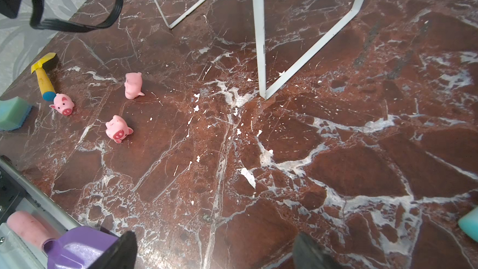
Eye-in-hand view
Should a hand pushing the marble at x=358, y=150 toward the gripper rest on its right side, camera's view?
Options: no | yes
yes
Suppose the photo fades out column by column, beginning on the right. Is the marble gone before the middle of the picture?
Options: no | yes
yes
